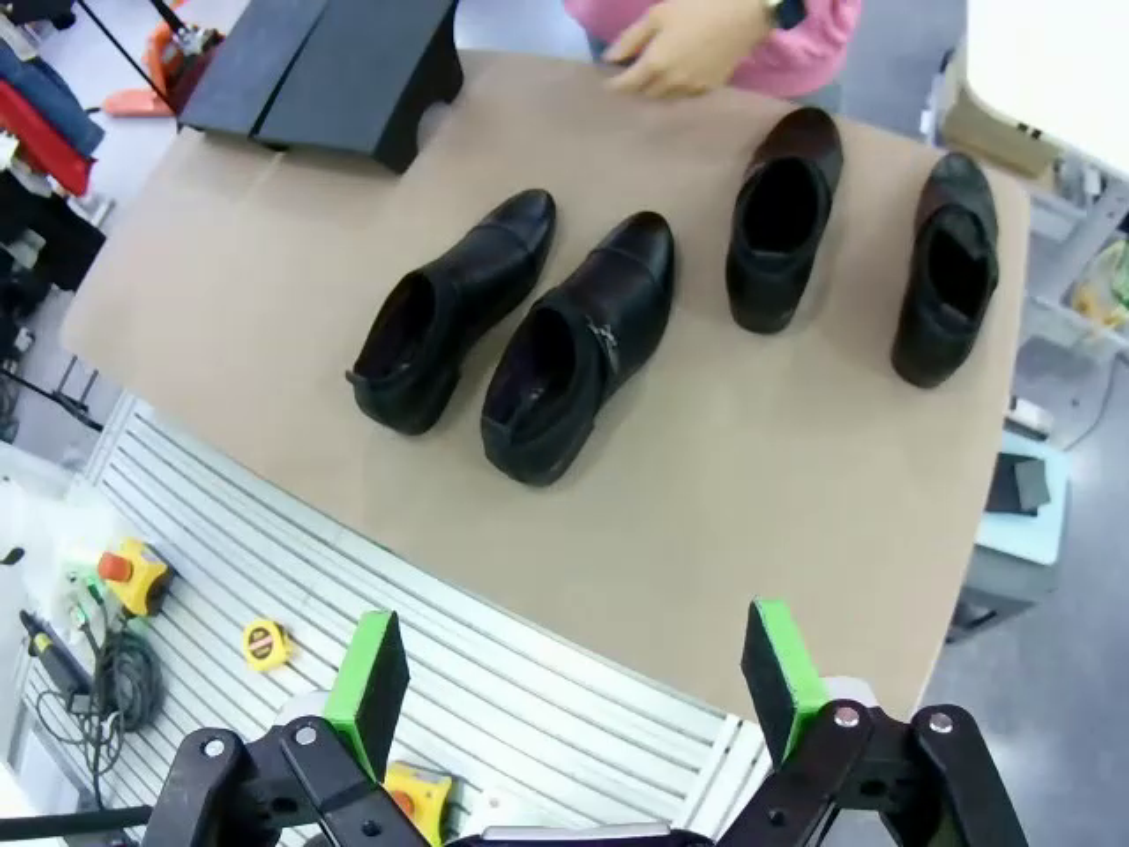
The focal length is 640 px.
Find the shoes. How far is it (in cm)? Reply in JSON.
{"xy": [583, 344], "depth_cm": 47.3}
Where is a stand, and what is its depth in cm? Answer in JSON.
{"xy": [325, 62], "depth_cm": 67.3}
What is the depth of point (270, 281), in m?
0.68
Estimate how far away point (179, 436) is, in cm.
82.6
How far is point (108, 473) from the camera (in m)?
0.84
